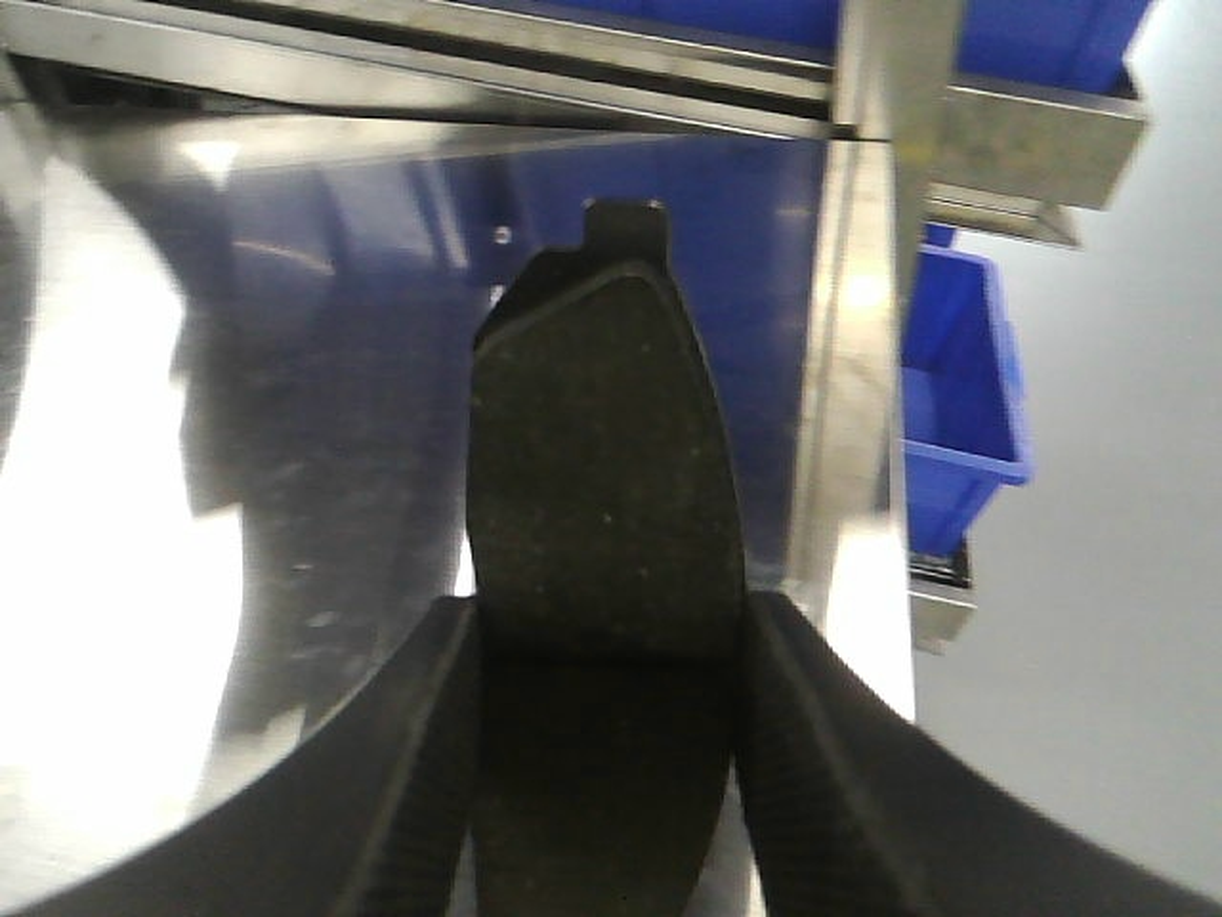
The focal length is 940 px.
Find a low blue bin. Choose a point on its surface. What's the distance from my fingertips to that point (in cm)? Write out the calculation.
Where the fingertips would meet: pixel (610, 662), depth: about 12.0 cm
Low blue bin: pixel (965, 430), depth: about 103.5 cm
Forward = object depth - fingertip depth = 103.5 - 12.0 = 91.5 cm
Right of the fingertips: about 38.8 cm
Down from the fingertips: about -2.6 cm
Distance = sqrt(forward^2 + right^2 + down^2) = sqrt(91.5^2 + 38.8^2 + (-2.6)^2) = 99.4 cm
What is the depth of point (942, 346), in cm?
112.8
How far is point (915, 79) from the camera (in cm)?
53.9
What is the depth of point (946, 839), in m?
0.067
